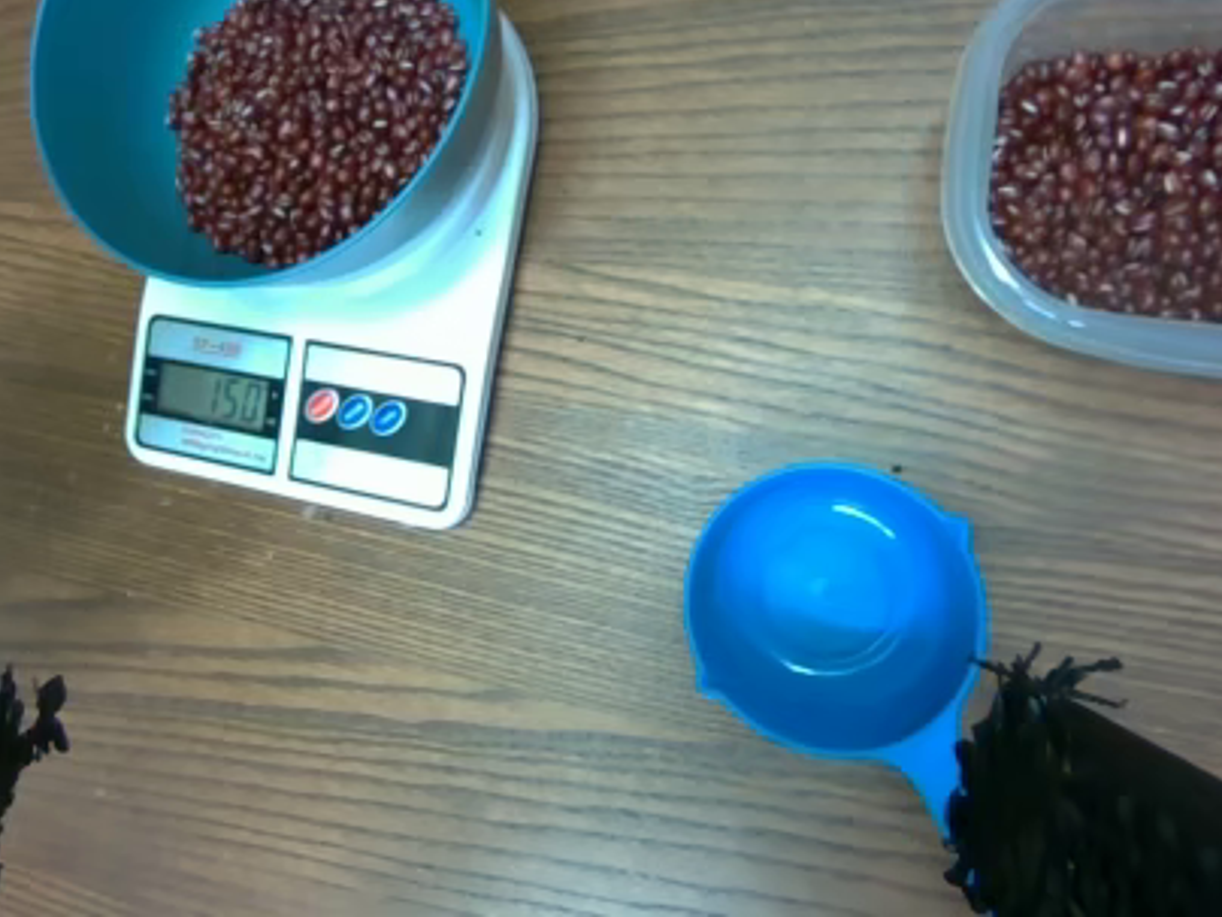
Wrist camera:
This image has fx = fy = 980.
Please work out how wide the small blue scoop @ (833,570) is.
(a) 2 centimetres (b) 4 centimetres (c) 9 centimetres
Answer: c
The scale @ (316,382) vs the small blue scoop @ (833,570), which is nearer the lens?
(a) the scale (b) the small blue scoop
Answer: b
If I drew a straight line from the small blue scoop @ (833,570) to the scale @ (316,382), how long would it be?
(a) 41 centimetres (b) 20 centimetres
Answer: b
